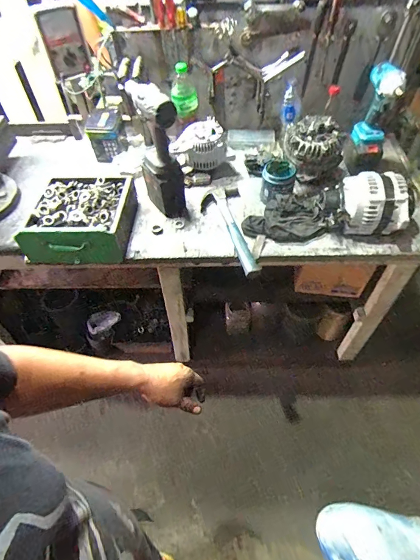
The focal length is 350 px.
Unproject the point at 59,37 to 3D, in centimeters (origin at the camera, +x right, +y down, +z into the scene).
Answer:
(-40.9, -65.9, 93.9)

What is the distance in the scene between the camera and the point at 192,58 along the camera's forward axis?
3.413 feet

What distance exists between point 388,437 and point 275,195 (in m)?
1.169

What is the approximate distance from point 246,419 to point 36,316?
100.5 centimetres

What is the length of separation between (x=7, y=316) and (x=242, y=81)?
4.211 feet

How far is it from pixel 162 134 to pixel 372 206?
53.3cm

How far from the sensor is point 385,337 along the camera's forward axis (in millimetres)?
1789

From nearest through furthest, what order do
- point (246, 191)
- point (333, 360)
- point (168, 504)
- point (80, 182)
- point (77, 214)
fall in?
point (77, 214), point (80, 182), point (246, 191), point (168, 504), point (333, 360)

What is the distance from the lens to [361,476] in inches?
54.07

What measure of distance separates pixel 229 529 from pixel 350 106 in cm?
157.6

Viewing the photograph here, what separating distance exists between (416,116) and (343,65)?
1.364 meters

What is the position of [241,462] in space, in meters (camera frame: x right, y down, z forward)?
(0.128, 0.744, 1.411)

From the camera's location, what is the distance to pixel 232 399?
151.5 centimetres

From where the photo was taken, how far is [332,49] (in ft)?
3.452

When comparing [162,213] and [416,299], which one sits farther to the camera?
[416,299]

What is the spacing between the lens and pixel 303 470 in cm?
139.4

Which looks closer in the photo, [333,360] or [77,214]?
[77,214]

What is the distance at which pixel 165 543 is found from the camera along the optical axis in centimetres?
124.6

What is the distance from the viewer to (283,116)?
3.722 feet

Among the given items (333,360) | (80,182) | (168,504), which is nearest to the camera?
(80,182)

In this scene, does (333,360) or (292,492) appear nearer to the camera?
(292,492)

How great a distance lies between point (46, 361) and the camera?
52.3 centimetres

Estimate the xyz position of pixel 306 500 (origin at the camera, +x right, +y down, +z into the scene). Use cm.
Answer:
(37.1, 84.9, 133.0)
